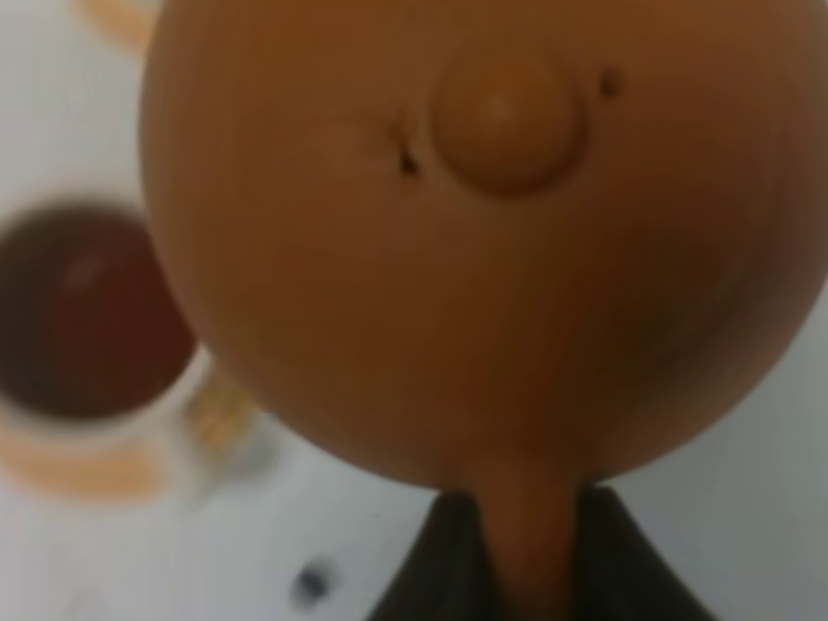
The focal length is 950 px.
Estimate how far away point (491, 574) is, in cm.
10.3
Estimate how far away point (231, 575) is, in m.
0.235
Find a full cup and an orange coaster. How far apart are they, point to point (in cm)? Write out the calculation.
Full cup: at (73, 310), depth ~ 22.7 cm
Orange coaster: at (69, 461), depth ~ 22.6 cm
Offset in the image plane ~ 3.5 cm
Depth offset = 22.7 - 22.6 = 0.1 cm
Distance = sqrt(offset in the image plane**2 + depth offset**2) = sqrt(3.5**2 + 0.1**2) = 3.5 cm
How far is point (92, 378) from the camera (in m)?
0.226
